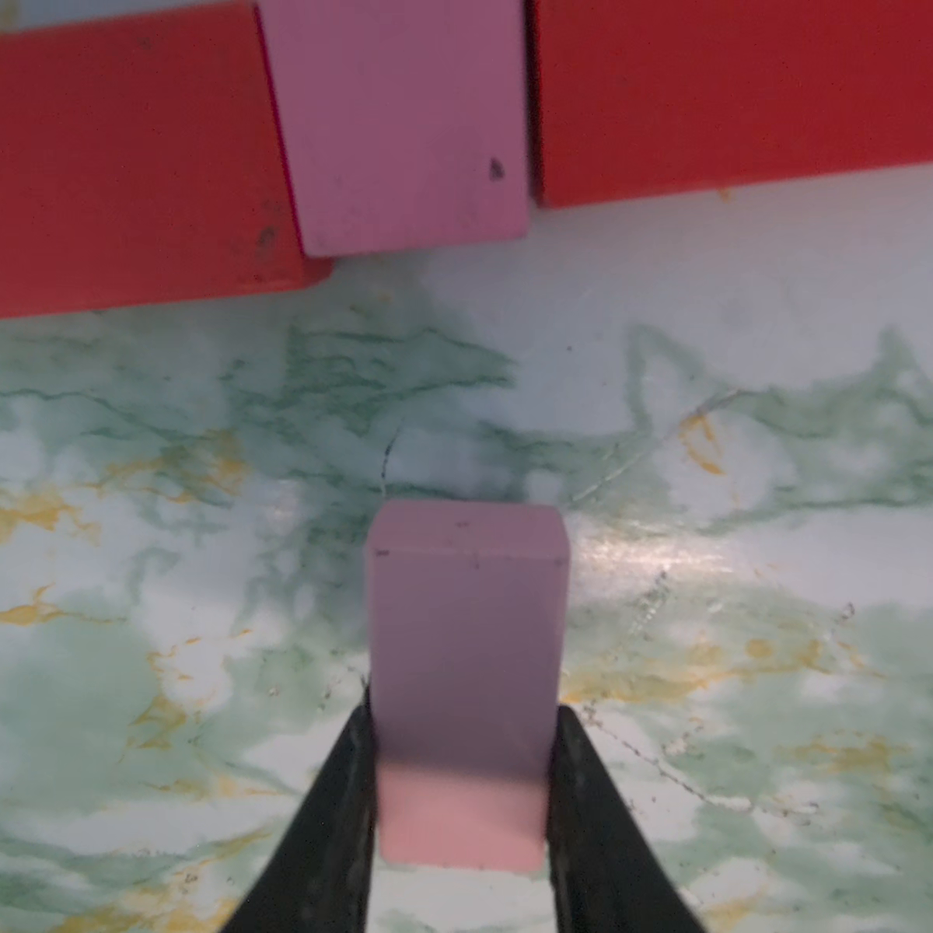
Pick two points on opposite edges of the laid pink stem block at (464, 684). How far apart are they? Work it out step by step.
Real span ≈ 2.9 cm
Endpoints: (371, 680), (556, 689)
Span in pixels = sqrt((556 - 371)^2 + (689 - 680)^2) = 185 px
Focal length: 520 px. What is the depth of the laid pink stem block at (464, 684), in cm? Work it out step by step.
Depth = focal length * real span / span in pixels = 520 * 2.9 / 185 = 8.2 cm
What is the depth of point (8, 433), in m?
0.093
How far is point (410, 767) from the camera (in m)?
0.085
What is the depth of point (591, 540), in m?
0.096
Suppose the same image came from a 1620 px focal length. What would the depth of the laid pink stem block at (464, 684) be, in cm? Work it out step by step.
Depth = focal length * real span / span in pixels = 1620 * 2.9 / 185 = 25.4 cm
